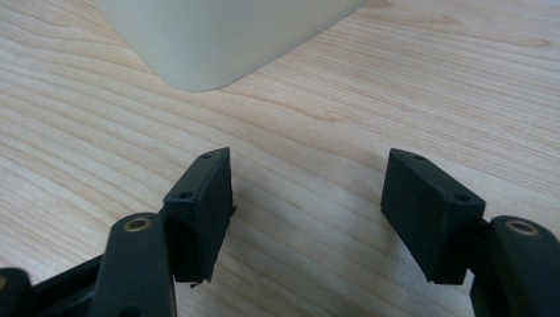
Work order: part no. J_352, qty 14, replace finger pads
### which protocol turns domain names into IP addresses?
DNS

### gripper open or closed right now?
Open

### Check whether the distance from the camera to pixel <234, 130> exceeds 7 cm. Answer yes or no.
yes

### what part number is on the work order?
The part number on the work order is J_352.

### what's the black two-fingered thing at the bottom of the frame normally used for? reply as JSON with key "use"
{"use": "grasping and holding objects"}

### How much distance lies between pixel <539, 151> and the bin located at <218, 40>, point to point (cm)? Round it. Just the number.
14

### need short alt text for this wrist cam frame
Robot gripper above a wood-grain surface

